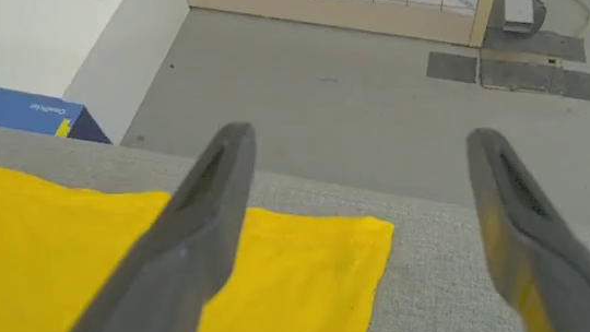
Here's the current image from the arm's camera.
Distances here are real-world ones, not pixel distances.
Can you estimate how far the point at <261, 253> is from the point at <326, 92>?
Answer: Roughly 0.507 m in a straight line.
Tell me the distance from the viewpoint to the point at <179, 10>.
Answer: I'd estimate 0.856 m.
How far away from the viewer does the blue box seen at <4, 110> sit? (Use "n/a" if it's out of view.)
Answer: About 0.632 m.
